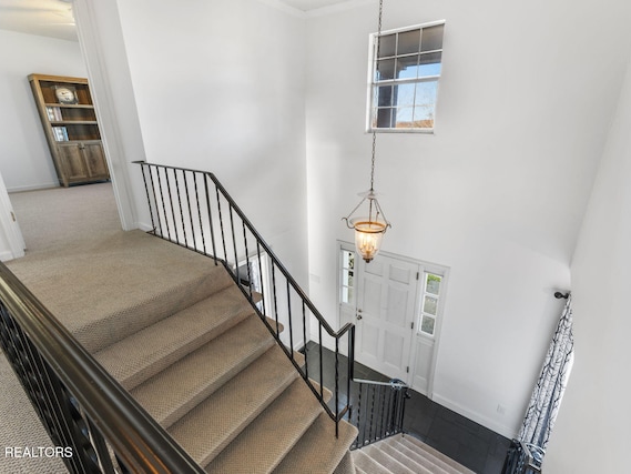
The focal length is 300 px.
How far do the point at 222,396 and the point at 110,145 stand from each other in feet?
9.22

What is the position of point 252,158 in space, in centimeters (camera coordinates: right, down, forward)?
(-85, -108, 416)

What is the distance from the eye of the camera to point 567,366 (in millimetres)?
3210

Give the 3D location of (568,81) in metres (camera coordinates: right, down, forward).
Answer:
(2.49, -1.53, 2.87)

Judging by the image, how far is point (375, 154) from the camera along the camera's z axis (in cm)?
428

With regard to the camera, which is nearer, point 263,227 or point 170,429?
point 170,429

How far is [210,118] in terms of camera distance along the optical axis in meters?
3.58

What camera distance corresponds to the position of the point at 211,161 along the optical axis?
370 centimetres

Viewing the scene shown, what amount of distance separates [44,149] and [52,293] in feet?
15.6

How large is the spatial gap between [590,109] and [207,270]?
12.8 ft

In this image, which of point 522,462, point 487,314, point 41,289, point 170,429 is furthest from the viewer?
point 487,314

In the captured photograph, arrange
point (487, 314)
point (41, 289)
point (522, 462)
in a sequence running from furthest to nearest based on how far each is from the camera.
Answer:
point (487, 314), point (522, 462), point (41, 289)

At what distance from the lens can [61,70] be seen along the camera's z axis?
18.3 ft

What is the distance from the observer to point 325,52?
14.3 feet

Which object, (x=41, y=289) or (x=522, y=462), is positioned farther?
(x=522, y=462)

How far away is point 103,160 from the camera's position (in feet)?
20.1

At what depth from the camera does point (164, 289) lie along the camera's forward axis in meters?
2.42

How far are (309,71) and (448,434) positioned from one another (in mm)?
5600

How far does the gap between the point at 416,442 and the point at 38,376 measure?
14.4 ft

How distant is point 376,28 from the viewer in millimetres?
3888

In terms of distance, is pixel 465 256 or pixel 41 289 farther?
pixel 465 256

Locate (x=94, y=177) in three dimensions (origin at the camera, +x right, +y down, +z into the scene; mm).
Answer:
(-4288, -1170, 6072)

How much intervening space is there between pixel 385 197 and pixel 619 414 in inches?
132
